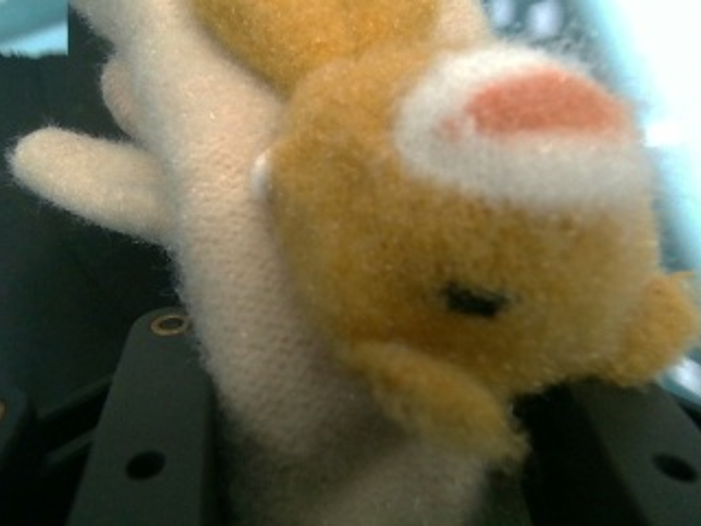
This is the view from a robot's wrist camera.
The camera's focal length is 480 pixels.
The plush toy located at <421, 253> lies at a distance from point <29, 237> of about 6.4 inches.
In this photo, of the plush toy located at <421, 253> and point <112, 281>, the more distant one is point <112, 281>.
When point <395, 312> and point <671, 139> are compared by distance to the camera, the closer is point <395, 312>.
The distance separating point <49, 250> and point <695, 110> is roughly 9.6 inches.
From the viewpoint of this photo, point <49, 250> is 6.5 inches away.
